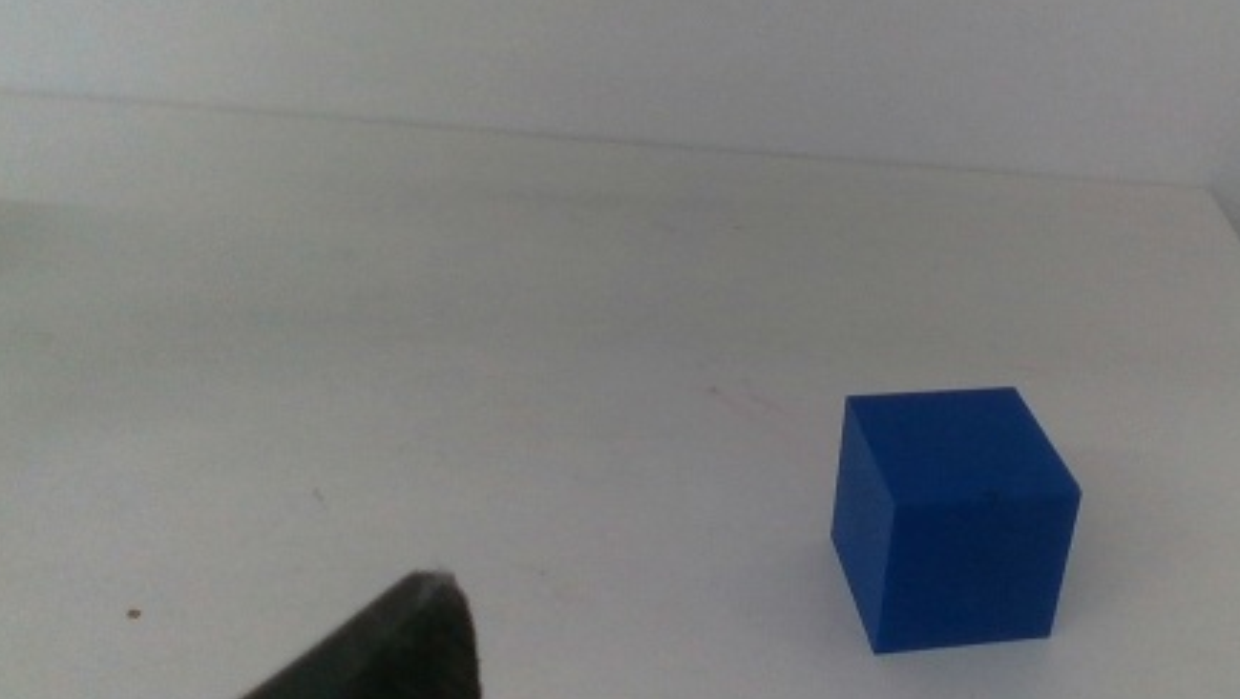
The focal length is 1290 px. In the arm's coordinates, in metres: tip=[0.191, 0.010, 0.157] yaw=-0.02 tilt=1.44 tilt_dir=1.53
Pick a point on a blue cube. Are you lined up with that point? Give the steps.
Blue cube: at (952, 514)
Where the gripper would land if it went straight down: below the picture
Offset right in the picture ≈ 0.042 m
Offset up in the picture ≈ 0.175 m
Picture right, in the arm's axes = (cos(yaw), sin(yaw)) = (cos(-0.02), sin(-0.02)) = (1.000, -0.020)
Picture up, in the arm's axes = (-sin(yaw), cos(yaw)) = (0.020, 1.000)
Move = offset right * picture right + offset up * picture up = 0.042 * (1.000, -0.020) + 0.175 * (0.020, 1.000) = (0.045, 0.174) m
New position = tip + move = (0.191, 0.010) + (0.045, 0.174) = (0.236, 0.184) m
Length of the move = sqrt(0.045^2 + 0.174^2) = 0.180 m
Lined up (within 0.02 m)? 0.180 >= 0.02, so no
